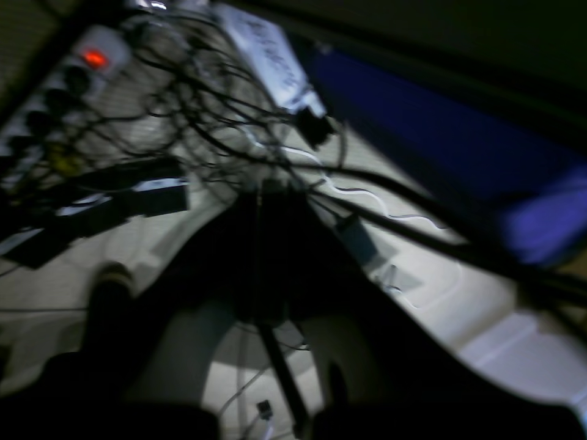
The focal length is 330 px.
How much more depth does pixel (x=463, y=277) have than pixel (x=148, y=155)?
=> Approximately 58.4 centimetres.
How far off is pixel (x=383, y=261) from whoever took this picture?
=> Approximately 96.5 centimetres.
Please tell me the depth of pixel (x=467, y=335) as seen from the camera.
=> Approximately 143.7 centimetres.
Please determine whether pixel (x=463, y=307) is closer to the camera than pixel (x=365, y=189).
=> No.
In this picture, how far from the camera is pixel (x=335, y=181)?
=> Approximately 79.8 centimetres.
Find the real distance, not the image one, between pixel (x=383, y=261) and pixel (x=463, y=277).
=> Approximately 39.9 centimetres.
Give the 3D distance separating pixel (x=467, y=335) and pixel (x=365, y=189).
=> Approximately 98.2 centimetres.
